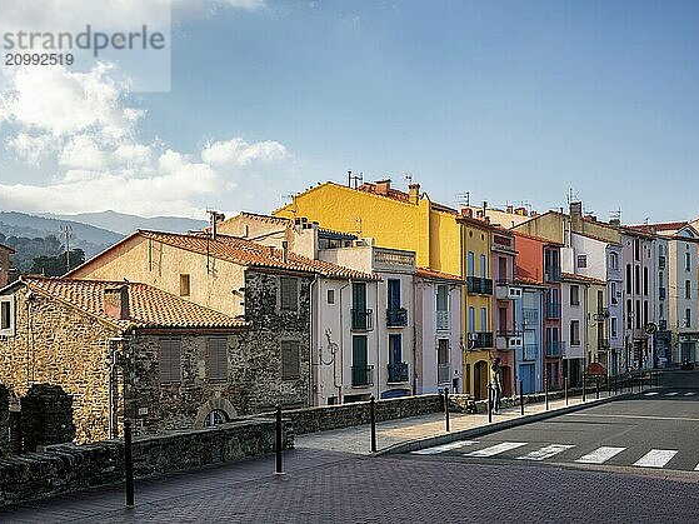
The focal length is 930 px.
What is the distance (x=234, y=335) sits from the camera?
3322cm

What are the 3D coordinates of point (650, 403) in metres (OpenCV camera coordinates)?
(14.14, 6.63, 43.60)

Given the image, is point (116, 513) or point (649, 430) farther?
point (649, 430)

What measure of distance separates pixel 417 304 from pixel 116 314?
18.9 m

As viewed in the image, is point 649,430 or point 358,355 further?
point 358,355

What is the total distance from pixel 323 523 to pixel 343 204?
40252mm

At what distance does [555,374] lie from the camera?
6469 centimetres

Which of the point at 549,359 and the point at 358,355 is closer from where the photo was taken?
the point at 358,355

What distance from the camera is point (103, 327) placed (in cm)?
2948

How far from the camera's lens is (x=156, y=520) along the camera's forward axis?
11.5 m

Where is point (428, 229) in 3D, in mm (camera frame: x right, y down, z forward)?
(4260, -1757, 50340)

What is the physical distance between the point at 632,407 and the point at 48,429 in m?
27.6

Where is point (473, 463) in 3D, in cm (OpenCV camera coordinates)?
(243, 396, 1829)

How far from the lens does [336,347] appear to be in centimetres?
3951

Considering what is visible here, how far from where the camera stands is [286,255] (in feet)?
130

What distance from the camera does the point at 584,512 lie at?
41.8ft

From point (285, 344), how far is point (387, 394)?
876 centimetres

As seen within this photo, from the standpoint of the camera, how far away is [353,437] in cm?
2234

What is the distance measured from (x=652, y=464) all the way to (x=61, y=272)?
205ft

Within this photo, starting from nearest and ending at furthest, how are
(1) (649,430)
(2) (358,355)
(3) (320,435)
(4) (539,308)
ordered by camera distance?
(3) (320,435), (1) (649,430), (2) (358,355), (4) (539,308)

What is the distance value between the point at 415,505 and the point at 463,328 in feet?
125

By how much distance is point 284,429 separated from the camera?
60.2ft

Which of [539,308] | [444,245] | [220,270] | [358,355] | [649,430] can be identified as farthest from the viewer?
[539,308]
